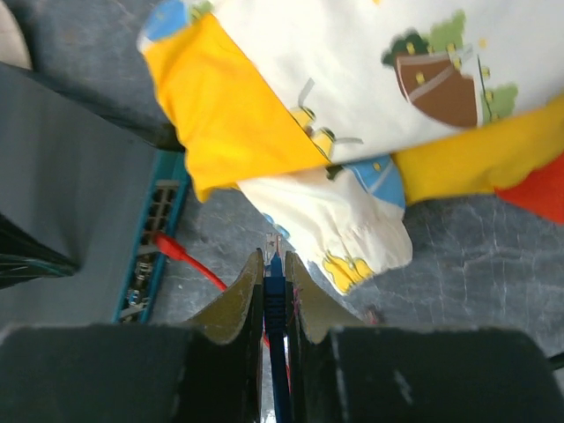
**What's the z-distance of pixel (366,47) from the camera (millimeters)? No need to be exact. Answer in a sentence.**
From the viewpoint of this photo, pixel (366,47) is 193 mm away.

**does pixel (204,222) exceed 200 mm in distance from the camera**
yes

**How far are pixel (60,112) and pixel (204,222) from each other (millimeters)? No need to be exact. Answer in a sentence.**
The real-world distance between pixel (60,112) and pixel (204,222) is approximately 180 mm.

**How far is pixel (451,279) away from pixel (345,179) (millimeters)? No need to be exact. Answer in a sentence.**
The real-world distance between pixel (451,279) and pixel (345,179) is approximately 98 mm.

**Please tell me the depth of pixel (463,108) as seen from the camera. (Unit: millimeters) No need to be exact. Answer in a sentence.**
From the lens, pixel (463,108) is about 180 mm away.

